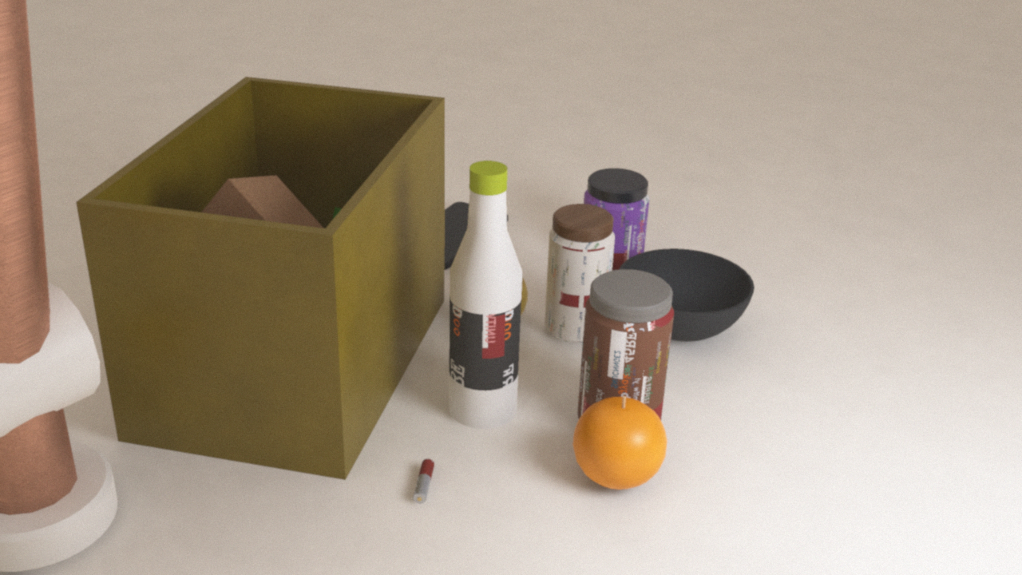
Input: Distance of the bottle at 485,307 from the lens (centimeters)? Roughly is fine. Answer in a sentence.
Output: The bottle at 485,307 appears at a camera distance of 90 cm.
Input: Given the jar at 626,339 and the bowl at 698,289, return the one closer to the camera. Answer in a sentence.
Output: From the camera's viewpoint, the closer of the jar at 626,339 and the bowl at 698,289 is the jar.
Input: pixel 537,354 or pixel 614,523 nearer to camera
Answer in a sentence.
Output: When pixel 537,354 and pixel 614,523 are compared by distance to the camera, the closer is pixel 614,523.
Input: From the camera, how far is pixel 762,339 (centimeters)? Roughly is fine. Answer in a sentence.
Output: In this image, the depth of pixel 762,339 is roughly 110 cm.
